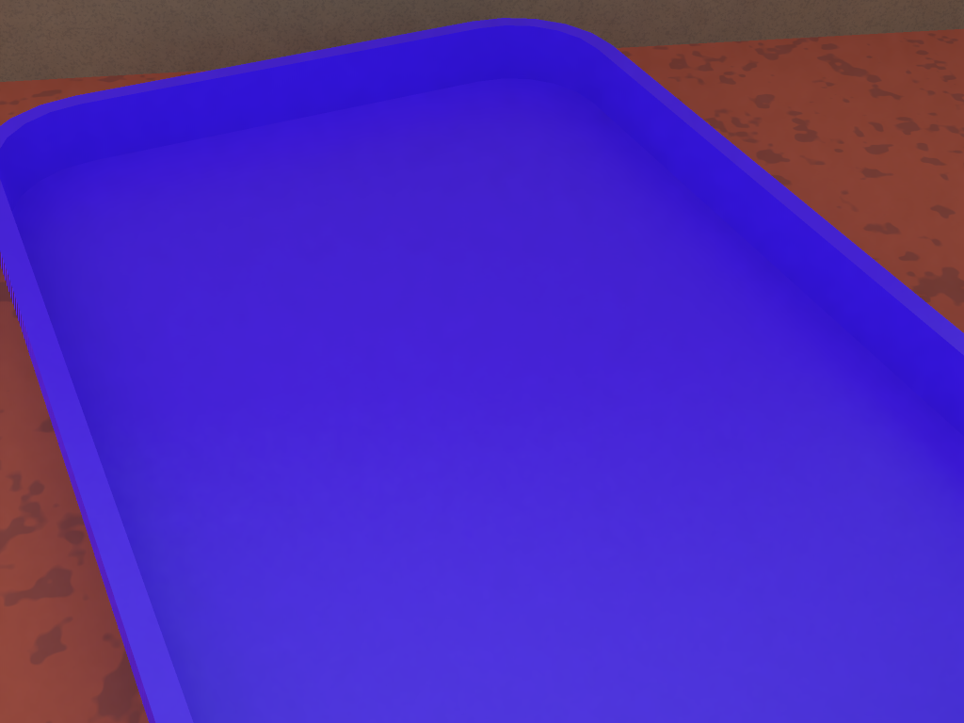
**Quick one: depth of the point at (859, 254)? A rough figure will do.**
24 centimetres

**Next: the point at (795, 274) or the point at (416, 550), which is closer to the camera?**
the point at (416, 550)

**Less than 20 centimetres from the camera: is that where the point at (281, 315) is? (yes/no)**
no

**Need depth of the point at (895, 549) from the camera. A rough figure will do.**
20 centimetres

**Compute the depth of the point at (500, 680) in camera coordinates. A rough figure will do.**
18 centimetres

